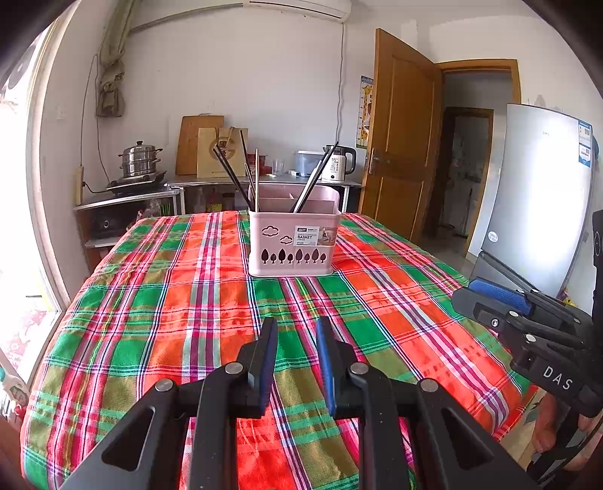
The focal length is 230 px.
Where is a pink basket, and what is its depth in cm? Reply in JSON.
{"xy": [294, 245], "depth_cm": 36.9}
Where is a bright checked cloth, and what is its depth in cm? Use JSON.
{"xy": [158, 302], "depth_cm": 28.5}
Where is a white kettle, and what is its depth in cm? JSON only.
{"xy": [337, 164], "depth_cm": 129.7}
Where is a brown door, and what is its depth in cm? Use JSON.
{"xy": [403, 140], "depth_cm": 137.9}
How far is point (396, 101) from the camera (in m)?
1.208
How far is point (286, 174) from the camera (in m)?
1.586
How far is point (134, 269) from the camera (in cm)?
34.7
